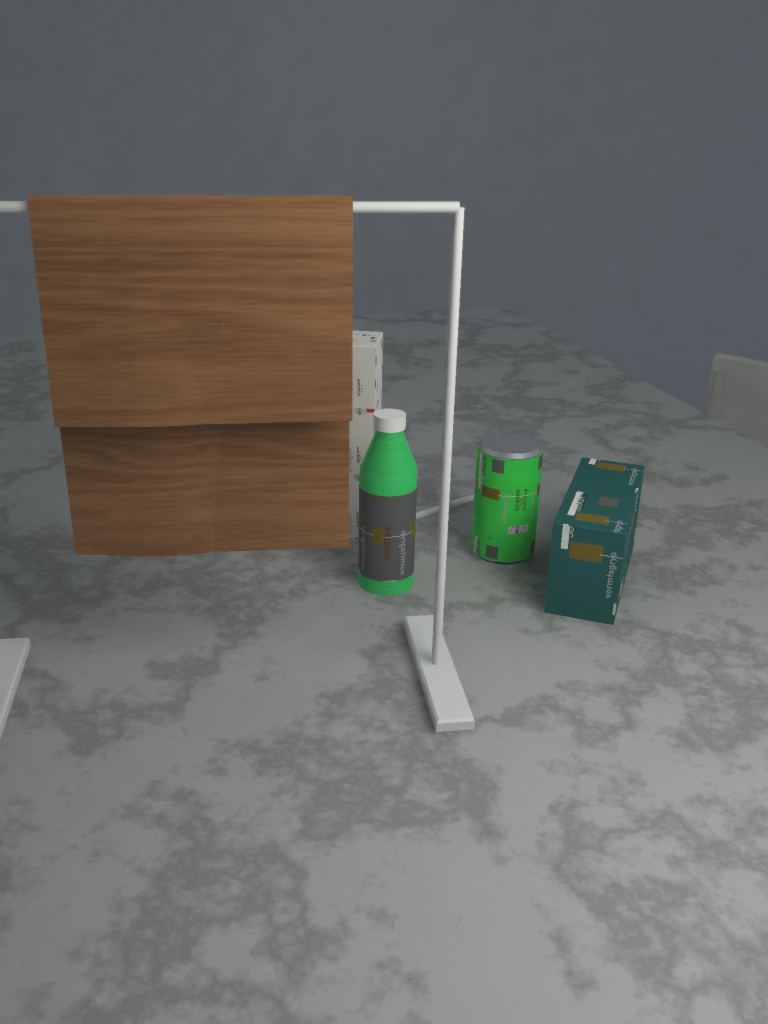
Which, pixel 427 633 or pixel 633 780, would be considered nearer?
pixel 633 780

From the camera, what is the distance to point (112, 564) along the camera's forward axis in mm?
1018

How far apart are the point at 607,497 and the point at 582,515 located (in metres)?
0.053

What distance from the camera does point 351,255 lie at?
687 mm

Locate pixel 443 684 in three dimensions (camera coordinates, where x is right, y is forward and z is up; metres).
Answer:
(0.048, 0.816, -0.140)

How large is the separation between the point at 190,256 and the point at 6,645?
38.8 centimetres

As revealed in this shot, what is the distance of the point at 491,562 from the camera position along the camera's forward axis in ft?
3.405

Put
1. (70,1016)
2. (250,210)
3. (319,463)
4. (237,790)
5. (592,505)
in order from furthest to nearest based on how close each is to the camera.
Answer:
(592,505)
(319,463)
(237,790)
(250,210)
(70,1016)

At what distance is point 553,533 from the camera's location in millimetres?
912

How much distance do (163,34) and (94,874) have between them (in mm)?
2946

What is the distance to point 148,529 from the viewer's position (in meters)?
0.766

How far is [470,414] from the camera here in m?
1.462

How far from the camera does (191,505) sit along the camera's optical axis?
0.763 metres

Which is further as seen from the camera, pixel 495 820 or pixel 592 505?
pixel 592 505

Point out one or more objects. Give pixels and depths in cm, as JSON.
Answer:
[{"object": "box", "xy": [593, 540], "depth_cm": 90.2}]

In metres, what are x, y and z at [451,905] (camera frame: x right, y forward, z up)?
(0.042, 0.620, -0.242)

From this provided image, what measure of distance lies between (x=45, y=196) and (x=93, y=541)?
256 mm

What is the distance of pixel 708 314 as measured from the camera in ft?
11.682
